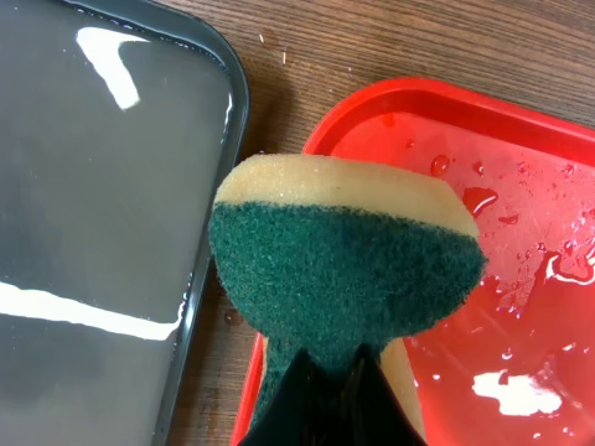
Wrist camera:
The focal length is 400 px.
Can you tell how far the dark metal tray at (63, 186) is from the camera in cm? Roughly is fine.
around 18 cm
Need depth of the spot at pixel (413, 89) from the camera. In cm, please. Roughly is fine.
around 16 cm
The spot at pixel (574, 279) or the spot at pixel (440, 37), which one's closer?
the spot at pixel (440, 37)
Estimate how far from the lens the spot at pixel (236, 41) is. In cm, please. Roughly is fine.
around 17 cm
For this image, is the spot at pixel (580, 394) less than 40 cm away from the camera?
yes
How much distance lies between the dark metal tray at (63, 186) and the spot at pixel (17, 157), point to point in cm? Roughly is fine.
around 2 cm
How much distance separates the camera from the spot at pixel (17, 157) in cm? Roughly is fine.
around 18 cm
